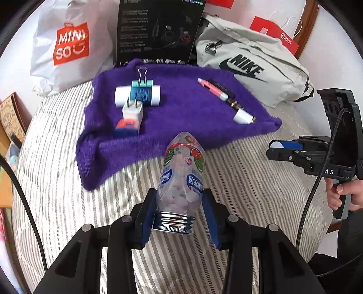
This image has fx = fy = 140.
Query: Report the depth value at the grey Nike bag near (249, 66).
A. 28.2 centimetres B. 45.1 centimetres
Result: A
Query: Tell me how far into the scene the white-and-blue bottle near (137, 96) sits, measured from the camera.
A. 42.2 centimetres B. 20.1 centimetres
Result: B
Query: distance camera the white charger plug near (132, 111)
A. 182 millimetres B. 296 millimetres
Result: A
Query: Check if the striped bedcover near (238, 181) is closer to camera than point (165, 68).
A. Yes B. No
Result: A
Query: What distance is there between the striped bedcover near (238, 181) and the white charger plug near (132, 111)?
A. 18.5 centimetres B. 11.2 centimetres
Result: A
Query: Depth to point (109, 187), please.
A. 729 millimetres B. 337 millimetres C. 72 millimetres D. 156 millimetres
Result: D
